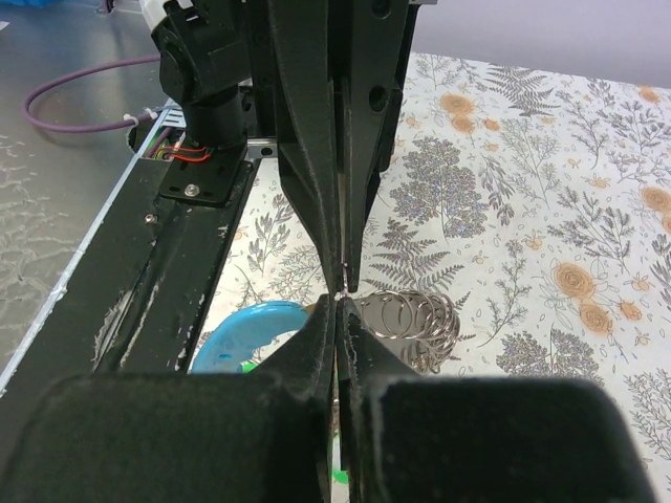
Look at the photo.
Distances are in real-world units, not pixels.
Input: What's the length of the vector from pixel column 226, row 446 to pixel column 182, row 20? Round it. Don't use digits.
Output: Fifteen inches
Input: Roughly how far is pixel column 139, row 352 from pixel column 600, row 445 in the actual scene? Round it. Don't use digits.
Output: Fourteen inches
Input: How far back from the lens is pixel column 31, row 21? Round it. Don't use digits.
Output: Twenty-three inches
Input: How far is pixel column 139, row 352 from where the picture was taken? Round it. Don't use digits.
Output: Thirteen inches
